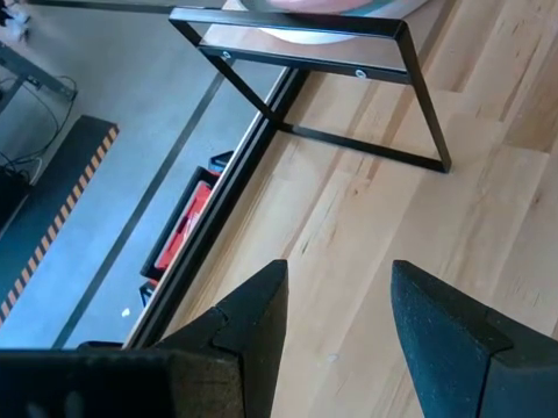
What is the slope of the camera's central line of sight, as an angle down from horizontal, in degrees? 52°
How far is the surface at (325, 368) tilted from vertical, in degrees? 90°
